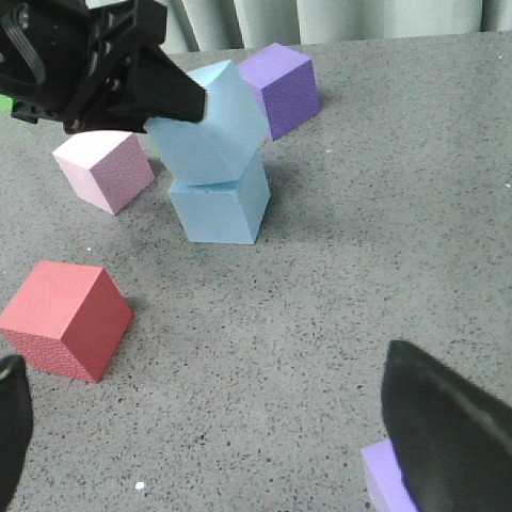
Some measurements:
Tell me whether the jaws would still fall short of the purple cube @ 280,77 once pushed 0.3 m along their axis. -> Yes.
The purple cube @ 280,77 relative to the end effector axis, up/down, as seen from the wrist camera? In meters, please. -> A correction of 0.044 m up.
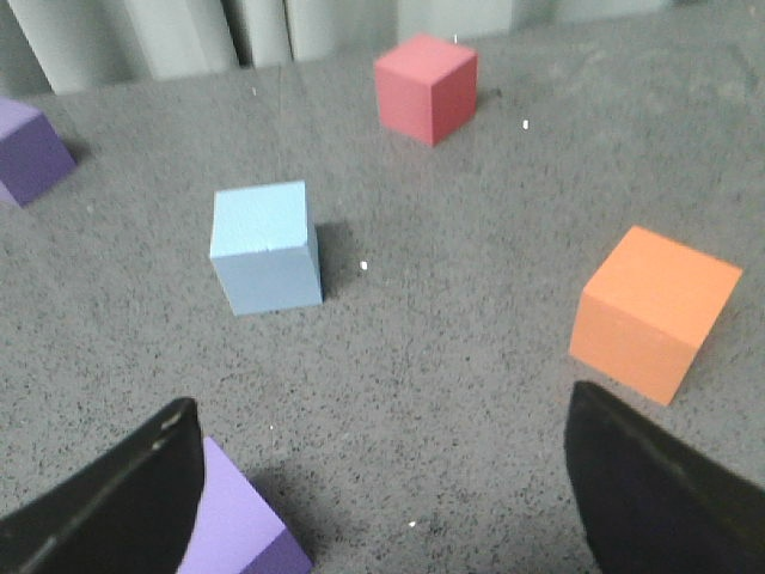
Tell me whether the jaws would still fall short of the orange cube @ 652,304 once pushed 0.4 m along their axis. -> No.
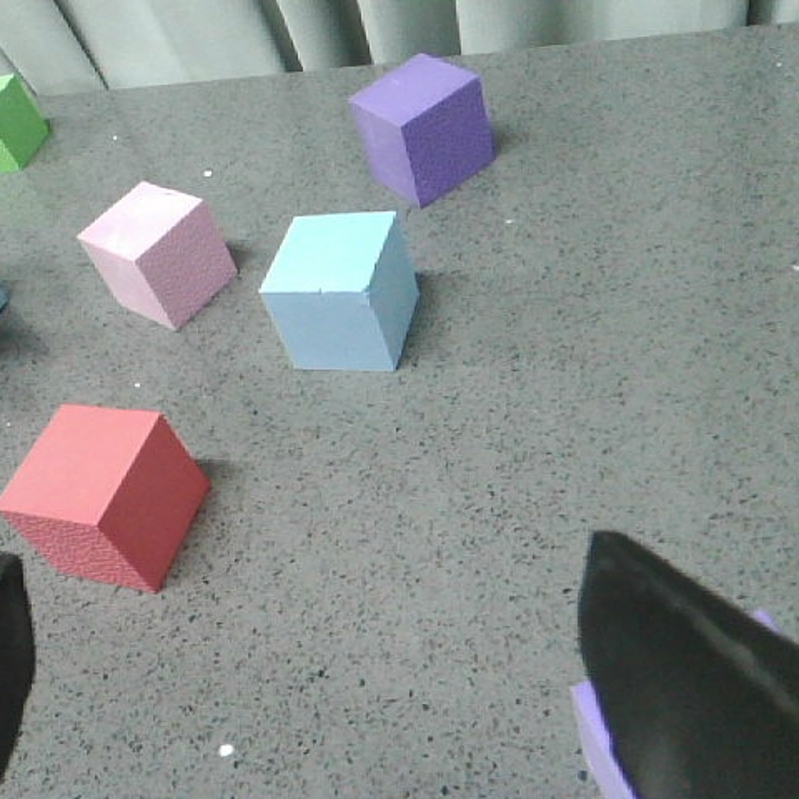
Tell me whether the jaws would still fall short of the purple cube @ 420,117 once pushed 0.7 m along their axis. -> No.
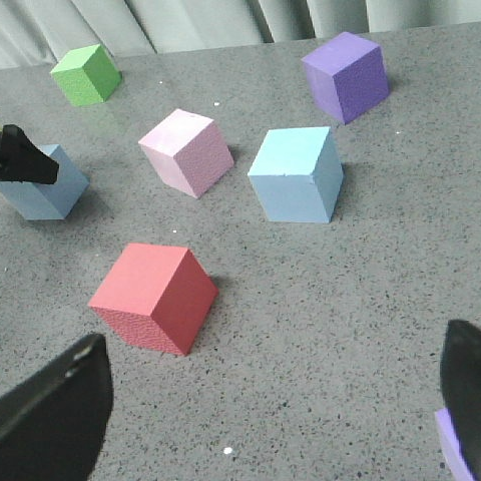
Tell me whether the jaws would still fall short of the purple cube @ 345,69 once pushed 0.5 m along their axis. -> No.
